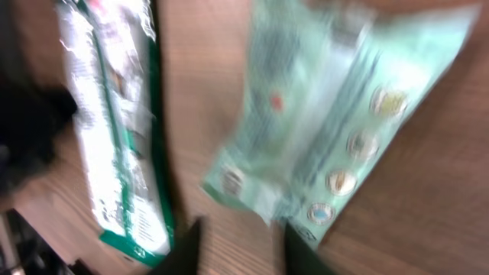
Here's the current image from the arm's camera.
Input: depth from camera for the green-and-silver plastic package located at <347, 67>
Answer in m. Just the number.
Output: 0.114
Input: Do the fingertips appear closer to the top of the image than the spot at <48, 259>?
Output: yes
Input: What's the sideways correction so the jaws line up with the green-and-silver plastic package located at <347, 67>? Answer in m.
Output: 0.049 right
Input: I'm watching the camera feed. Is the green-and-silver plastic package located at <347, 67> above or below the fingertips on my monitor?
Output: above
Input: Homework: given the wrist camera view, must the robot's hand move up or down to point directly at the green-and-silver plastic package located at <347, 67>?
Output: up
